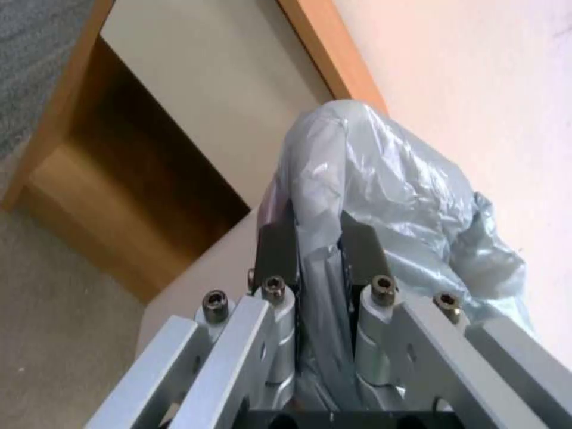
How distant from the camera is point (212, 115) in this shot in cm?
30.8

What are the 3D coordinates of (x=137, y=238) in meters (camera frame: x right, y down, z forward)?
(-0.234, 0.029, 0.459)

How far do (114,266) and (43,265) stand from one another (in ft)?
0.28

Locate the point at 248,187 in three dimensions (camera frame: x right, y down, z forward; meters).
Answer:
(-0.045, -0.024, 0.356)

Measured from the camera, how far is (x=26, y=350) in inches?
14.13

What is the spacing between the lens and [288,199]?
0.410 feet

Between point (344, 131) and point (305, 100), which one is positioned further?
point (305, 100)

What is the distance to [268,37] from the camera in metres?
0.26

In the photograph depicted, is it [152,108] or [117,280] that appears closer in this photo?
[117,280]

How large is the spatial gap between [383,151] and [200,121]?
229 mm

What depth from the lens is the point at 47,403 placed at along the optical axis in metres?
0.36

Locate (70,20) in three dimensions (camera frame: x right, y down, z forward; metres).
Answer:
(-0.437, -0.295, 0.587)

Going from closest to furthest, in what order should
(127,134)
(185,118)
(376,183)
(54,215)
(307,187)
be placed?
(307,187)
(376,183)
(185,118)
(54,215)
(127,134)

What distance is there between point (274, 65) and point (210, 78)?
0.07 metres

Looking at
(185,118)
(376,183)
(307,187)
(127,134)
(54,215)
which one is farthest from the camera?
(127,134)

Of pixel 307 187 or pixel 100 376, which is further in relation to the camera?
pixel 100 376

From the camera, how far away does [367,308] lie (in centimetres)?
8.8

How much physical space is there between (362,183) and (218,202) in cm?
53.5

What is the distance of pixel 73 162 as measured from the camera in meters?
0.42

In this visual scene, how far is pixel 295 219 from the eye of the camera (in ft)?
0.38

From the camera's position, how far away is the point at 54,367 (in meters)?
0.37

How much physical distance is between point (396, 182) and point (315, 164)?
0.05 meters

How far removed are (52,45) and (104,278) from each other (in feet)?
1.16
